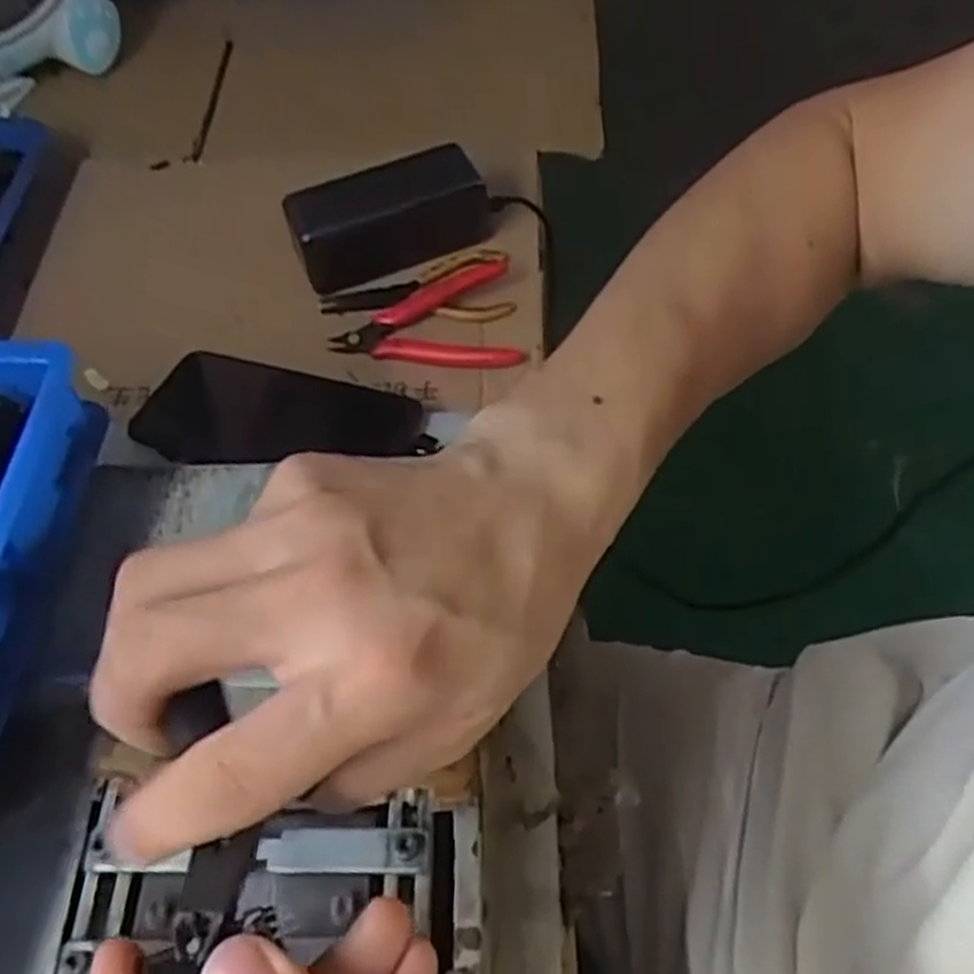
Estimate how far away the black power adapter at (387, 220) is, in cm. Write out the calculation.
Endpoints: (296, 251), (486, 187)
True span ~ 13.7 cm
Apparent span = sqrt((486 - 296)**2 + (251 - 187)**2) = 200 px
Focal length ~ 900 px
Distance from the camera = focal length * true span / apparent span = 900 * 13.7 / 200 = 61.6 cm
